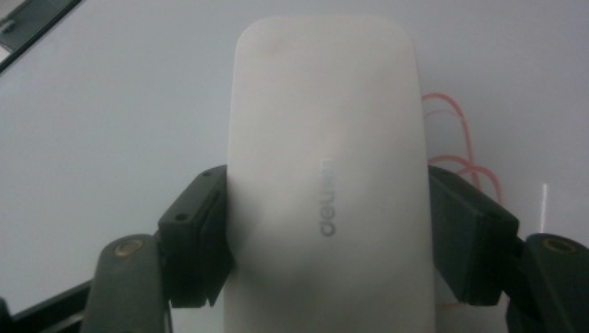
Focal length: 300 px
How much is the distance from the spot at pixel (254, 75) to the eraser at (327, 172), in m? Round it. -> 0.04 m.
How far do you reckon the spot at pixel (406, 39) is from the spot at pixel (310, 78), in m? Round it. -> 0.03 m.
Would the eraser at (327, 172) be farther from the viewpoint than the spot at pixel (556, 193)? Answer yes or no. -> No.
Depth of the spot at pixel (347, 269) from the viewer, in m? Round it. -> 0.09 m.
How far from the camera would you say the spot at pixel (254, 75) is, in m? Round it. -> 0.10 m.
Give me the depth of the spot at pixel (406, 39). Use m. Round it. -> 0.10 m.
